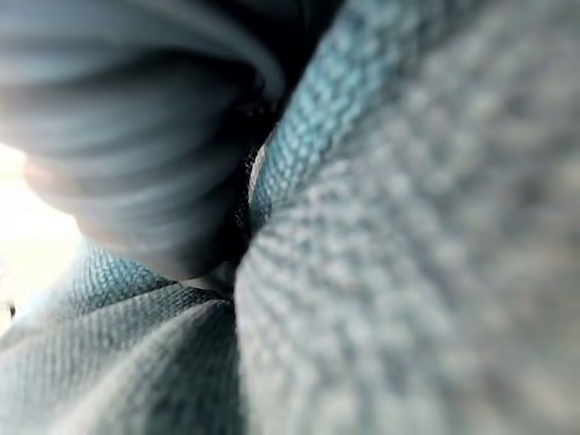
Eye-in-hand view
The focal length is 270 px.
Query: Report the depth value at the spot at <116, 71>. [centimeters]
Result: 3.9
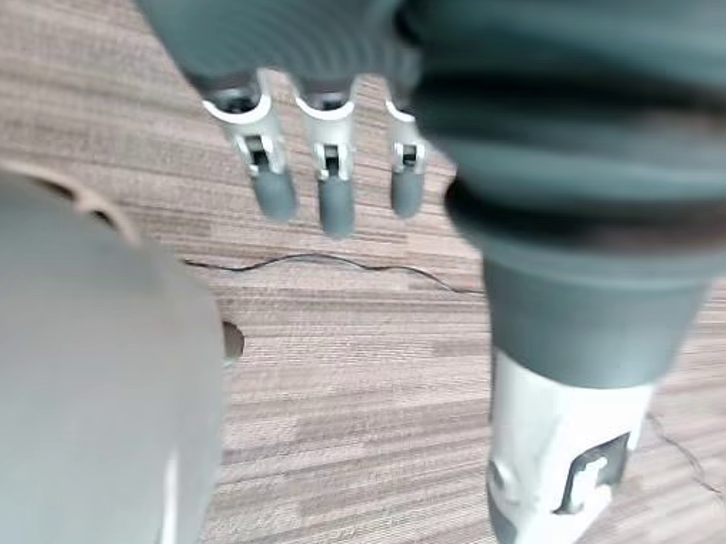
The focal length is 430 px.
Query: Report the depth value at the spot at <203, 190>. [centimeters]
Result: 58.8
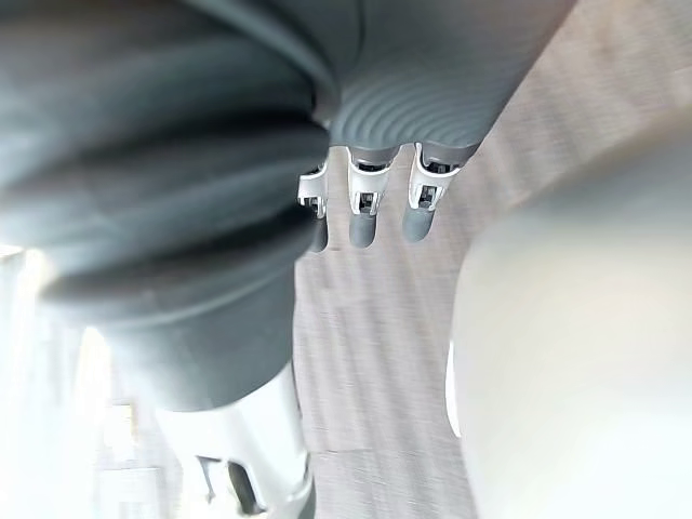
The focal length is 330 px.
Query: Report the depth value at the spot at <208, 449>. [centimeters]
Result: 6.5
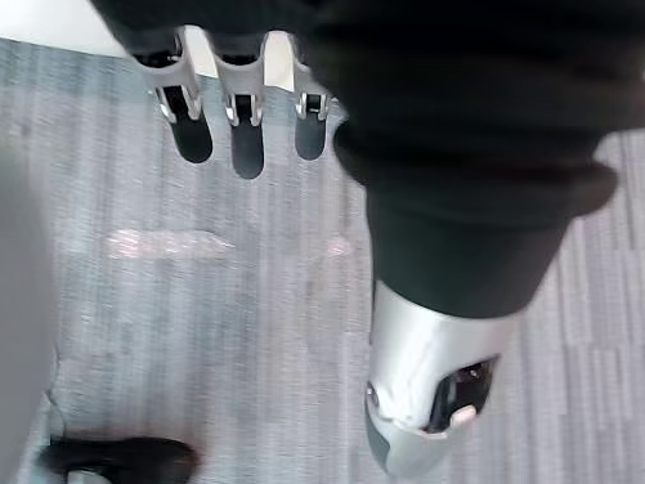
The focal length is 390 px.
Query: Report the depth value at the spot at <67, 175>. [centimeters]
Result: 51.0
